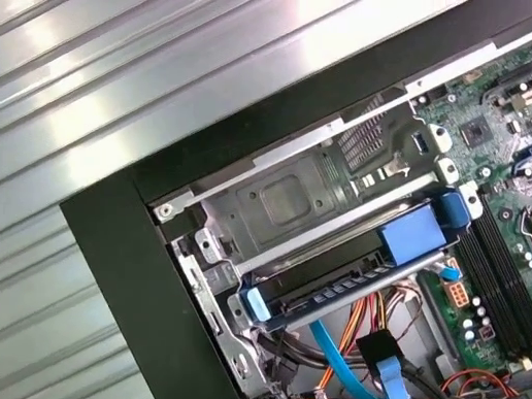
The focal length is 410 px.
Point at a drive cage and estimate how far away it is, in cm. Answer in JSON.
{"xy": [278, 202], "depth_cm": 35.7}
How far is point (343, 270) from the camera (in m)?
0.205
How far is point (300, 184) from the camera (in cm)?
35.6
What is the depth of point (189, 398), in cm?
18.8
